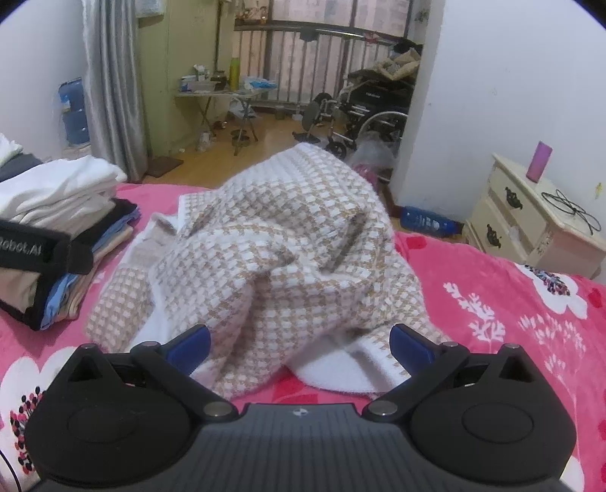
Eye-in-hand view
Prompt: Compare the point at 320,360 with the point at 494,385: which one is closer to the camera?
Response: the point at 494,385

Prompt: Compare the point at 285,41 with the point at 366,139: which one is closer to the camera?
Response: the point at 366,139

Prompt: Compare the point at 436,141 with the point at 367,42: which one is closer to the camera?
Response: the point at 436,141

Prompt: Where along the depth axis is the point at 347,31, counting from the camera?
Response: 2.07 meters

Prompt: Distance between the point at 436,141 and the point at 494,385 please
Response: 1.39 meters

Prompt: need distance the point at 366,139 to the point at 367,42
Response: 1.52 meters

